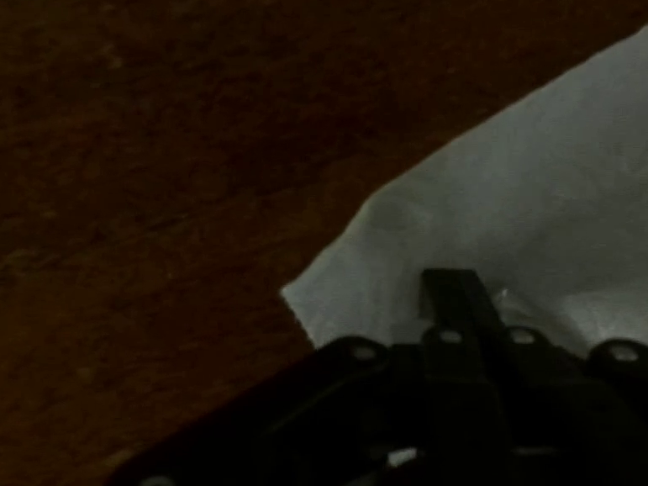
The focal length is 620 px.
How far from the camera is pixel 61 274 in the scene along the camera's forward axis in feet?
0.52

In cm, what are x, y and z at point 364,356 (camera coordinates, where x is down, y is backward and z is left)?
(2.2, -11.8, -0.8)

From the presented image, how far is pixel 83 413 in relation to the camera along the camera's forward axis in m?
0.17

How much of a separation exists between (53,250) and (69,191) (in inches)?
0.62

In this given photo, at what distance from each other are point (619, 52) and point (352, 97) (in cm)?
7.3

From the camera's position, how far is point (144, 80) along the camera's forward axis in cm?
15.1

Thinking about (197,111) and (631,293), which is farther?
(631,293)

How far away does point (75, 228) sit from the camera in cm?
15.6

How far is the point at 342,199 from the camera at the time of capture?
165 mm

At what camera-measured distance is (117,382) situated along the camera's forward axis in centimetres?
16.6

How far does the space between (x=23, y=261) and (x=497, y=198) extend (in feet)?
0.40

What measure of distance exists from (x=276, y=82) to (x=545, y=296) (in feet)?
0.32

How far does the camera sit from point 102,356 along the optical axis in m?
0.16

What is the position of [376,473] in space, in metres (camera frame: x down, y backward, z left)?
(0.045, -0.121, -0.010)

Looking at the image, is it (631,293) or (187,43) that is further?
(631,293)

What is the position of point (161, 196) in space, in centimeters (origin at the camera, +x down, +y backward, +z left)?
(-1.2, -15.7, 4.1)

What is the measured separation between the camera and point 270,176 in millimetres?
161

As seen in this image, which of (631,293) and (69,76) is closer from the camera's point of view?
(69,76)

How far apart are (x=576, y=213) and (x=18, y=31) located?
0.15 m

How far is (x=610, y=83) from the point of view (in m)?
0.17

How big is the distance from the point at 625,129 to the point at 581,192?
2.1 centimetres
